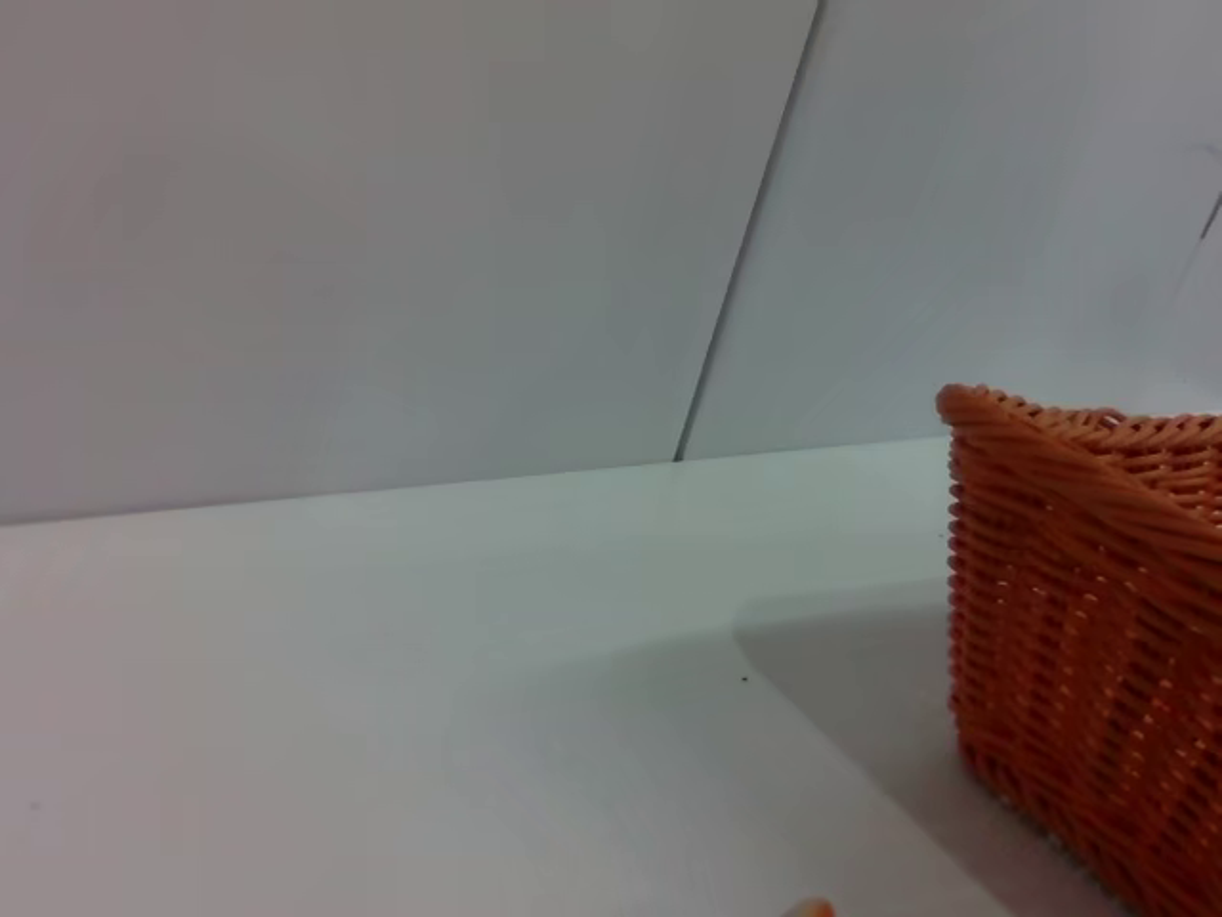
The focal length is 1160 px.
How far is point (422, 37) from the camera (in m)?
0.302
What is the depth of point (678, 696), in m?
0.310
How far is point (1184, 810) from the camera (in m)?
0.246
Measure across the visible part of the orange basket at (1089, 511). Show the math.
Real span ≈ 11.9 cm
Edge pixels: (1079, 411), (1079, 856)
Span in the image = 856 − 411 = 445 px
